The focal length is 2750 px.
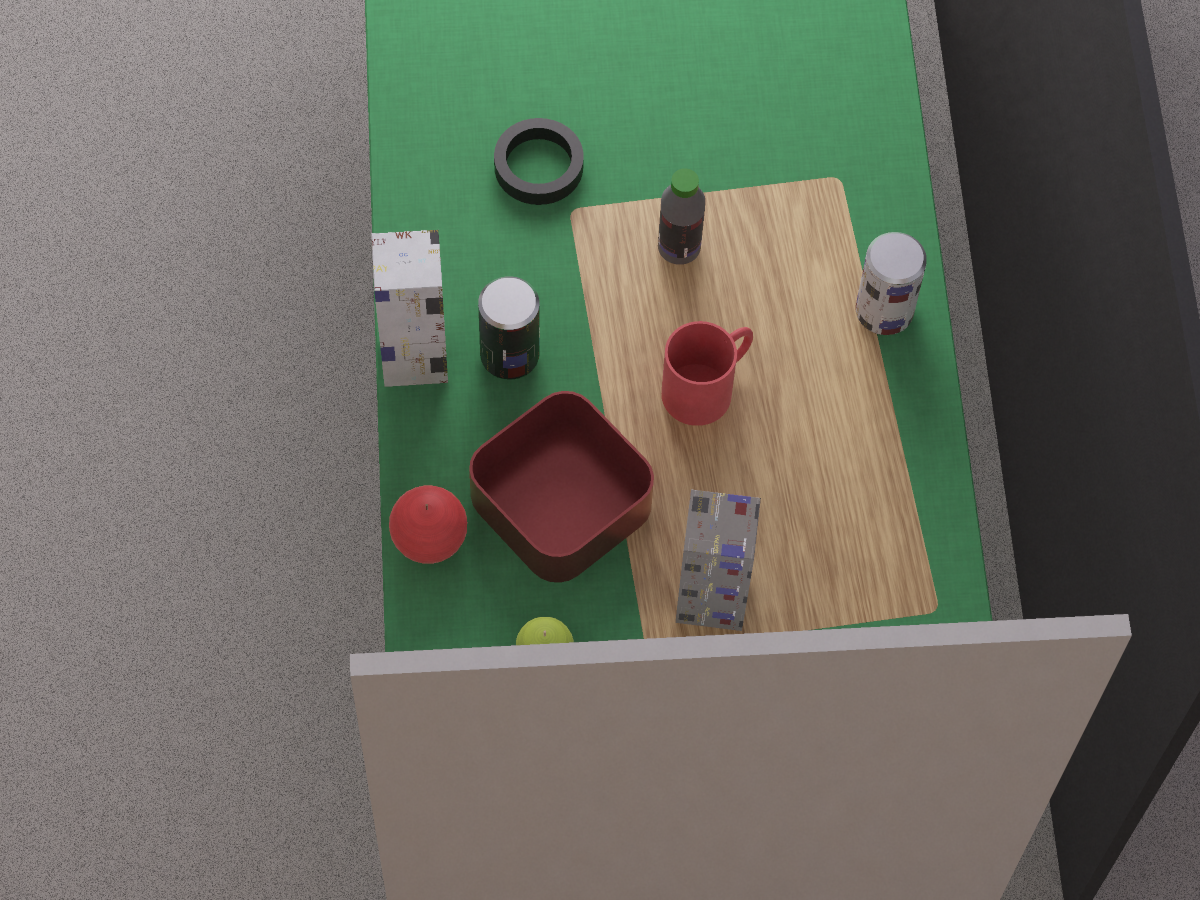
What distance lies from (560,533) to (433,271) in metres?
0.322

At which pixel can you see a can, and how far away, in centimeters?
(509,327), 294.3 centimeters

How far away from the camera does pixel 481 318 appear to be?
295.8cm

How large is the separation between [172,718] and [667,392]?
1.089 m

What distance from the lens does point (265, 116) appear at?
419.6cm

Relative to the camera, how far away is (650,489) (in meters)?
2.918

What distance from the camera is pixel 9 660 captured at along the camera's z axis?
12.428 feet

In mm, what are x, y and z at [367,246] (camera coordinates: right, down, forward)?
(-347, -304, 4096)

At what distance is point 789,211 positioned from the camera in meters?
3.155

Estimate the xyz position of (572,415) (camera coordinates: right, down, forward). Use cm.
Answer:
(-3.0, -3.8, 301.2)

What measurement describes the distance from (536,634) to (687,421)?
0.324 metres

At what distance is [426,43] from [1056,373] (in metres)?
0.933

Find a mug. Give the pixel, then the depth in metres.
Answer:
(701, 371), 3.055 metres

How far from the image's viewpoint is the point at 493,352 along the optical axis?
2.999 meters

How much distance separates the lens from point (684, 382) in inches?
116.05

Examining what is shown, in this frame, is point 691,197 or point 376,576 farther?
point 376,576

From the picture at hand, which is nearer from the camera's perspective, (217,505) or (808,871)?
(808,871)

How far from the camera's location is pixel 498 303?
2.953 m

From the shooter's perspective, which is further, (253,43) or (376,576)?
(253,43)
